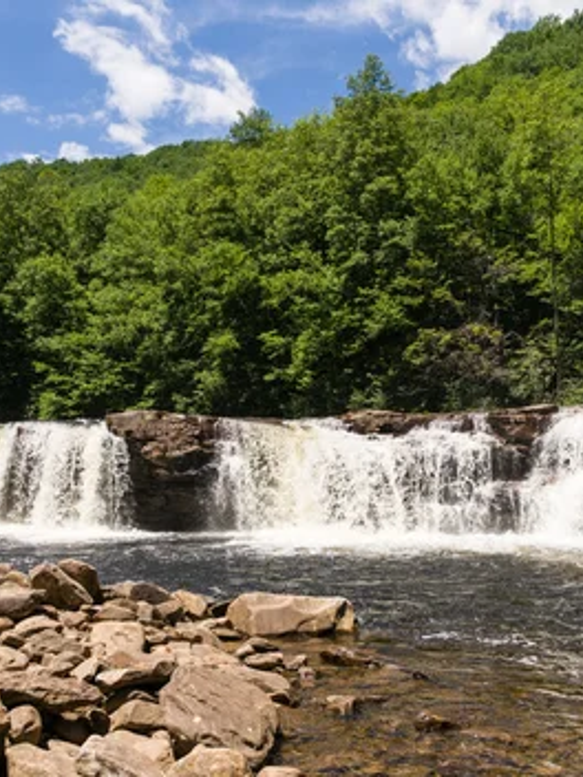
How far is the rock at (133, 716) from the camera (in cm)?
526.0
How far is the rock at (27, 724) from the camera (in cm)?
473.8
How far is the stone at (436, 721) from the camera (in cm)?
589.8
